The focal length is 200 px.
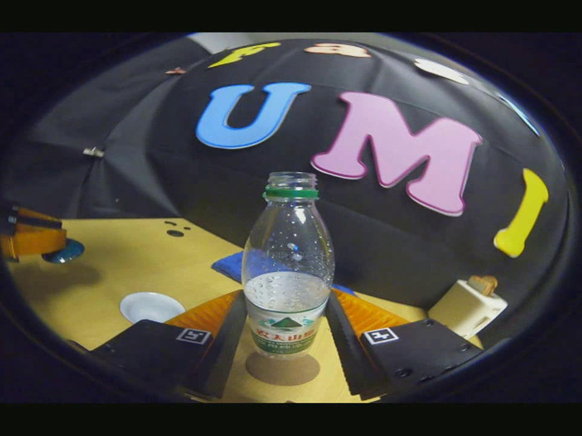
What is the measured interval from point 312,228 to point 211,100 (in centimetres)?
73.6

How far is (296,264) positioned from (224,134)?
0.64 m

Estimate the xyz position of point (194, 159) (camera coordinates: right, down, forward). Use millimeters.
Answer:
(-325, -238, 609)

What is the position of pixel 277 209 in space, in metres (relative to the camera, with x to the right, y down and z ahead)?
(-0.008, -0.006, 0.119)

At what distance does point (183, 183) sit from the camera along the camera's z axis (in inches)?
24.38

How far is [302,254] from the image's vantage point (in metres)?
0.11

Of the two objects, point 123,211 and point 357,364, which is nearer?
point 357,364

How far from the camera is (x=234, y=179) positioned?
25.16 inches

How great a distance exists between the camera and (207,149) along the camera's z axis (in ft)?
2.00

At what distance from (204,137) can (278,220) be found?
2.092 ft

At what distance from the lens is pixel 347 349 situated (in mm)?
75

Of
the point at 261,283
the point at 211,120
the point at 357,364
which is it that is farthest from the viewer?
the point at 211,120

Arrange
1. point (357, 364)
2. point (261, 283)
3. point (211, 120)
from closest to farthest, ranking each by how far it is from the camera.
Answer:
point (357, 364), point (261, 283), point (211, 120)

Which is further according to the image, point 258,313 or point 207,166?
point 207,166

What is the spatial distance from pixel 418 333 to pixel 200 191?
70.1 centimetres

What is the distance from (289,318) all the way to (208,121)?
28.16 inches

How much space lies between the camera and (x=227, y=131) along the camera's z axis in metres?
0.59

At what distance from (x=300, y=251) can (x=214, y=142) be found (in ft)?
2.08

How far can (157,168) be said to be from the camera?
1.923 feet

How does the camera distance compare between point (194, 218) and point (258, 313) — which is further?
point (194, 218)

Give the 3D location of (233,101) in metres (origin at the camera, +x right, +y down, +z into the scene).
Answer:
(-0.196, -0.480, 0.579)

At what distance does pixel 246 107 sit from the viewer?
59.0cm

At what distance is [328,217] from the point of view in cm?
53.1
